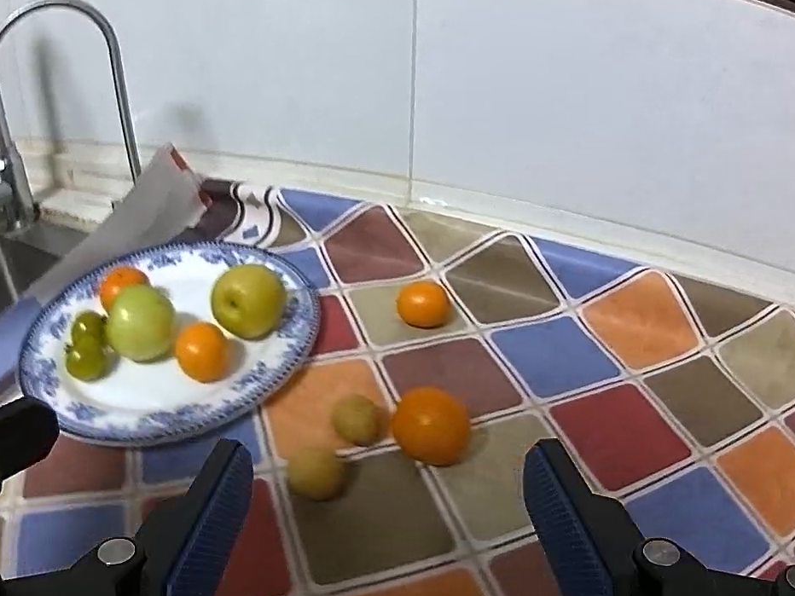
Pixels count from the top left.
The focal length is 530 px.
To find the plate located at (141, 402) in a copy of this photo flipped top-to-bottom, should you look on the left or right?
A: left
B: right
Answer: A: left
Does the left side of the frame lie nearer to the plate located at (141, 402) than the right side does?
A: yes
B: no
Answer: A: yes
